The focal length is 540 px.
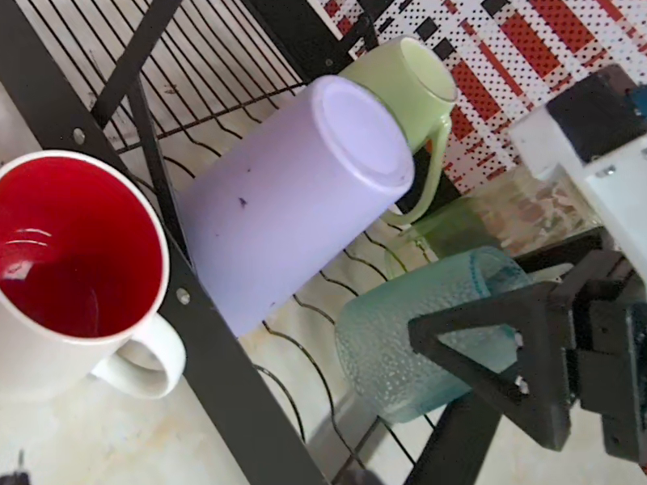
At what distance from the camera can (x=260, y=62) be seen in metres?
0.497

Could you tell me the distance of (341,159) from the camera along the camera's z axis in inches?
9.08

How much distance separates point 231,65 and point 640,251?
32.3 cm

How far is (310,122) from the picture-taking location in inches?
9.12

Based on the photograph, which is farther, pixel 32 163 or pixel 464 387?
pixel 464 387

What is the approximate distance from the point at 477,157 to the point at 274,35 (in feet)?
0.966

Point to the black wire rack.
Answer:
(250, 401)

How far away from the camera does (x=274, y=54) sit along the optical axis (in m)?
0.517

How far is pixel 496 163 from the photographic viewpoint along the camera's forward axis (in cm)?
68.0

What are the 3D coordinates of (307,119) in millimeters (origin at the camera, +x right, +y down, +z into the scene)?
(-8, -49, 232)

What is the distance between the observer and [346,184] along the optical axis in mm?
235

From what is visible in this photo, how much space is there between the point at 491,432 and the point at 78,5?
1.293 ft

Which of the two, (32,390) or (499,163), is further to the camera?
(499,163)

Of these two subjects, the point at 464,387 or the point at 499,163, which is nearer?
the point at 464,387

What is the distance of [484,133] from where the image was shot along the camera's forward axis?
0.678 meters

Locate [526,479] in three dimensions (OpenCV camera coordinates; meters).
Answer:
(0.143, 0.166, 0.483)

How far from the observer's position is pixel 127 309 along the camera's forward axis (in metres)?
0.243

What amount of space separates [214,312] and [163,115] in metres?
0.192
